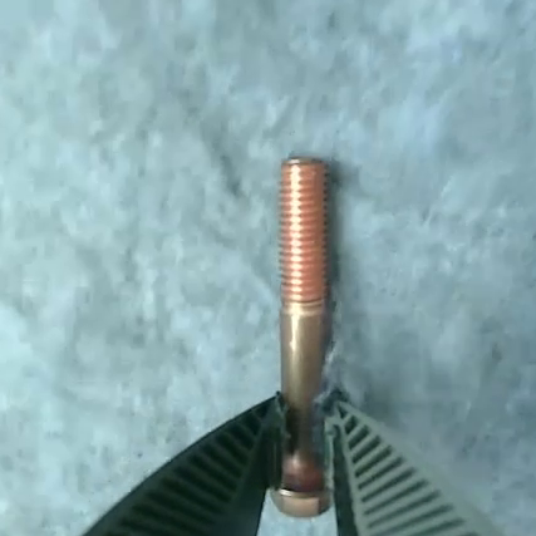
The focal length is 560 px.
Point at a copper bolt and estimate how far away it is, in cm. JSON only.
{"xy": [301, 495], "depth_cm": 12.1}
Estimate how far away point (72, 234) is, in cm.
11.6
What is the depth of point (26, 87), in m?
0.105
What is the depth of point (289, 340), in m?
0.117
